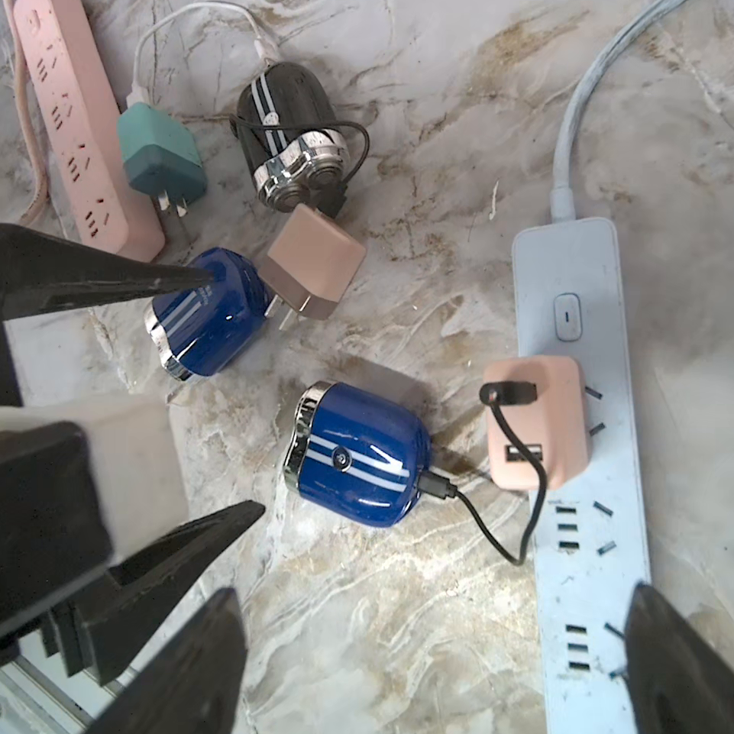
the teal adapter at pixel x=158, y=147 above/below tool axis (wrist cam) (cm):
up 3.9
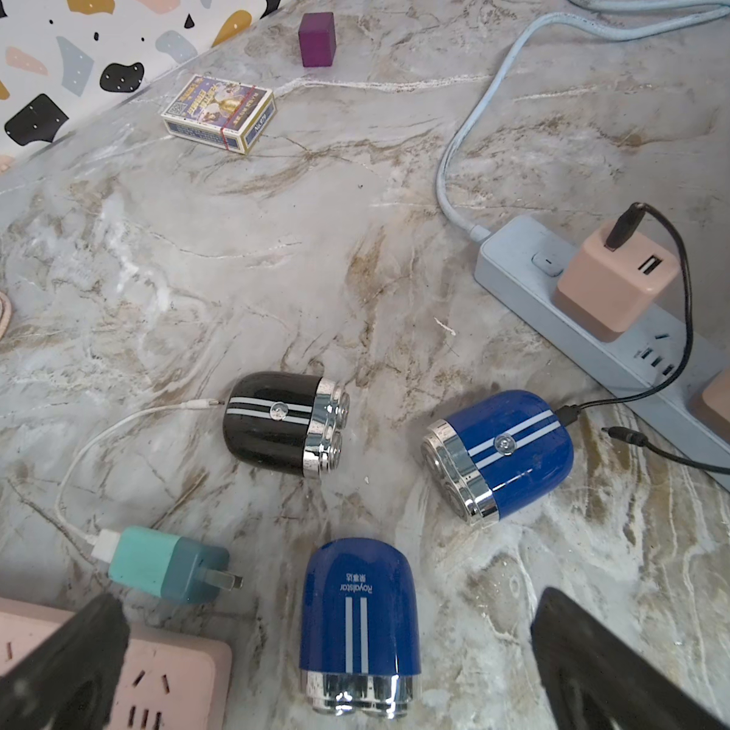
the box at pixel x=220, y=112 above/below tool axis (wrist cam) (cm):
up 12.2
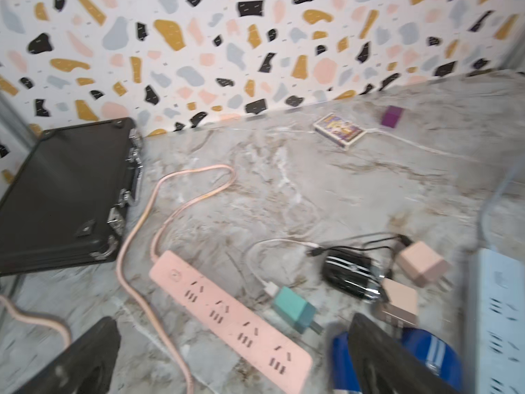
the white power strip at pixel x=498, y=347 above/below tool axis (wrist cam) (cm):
down 15.6
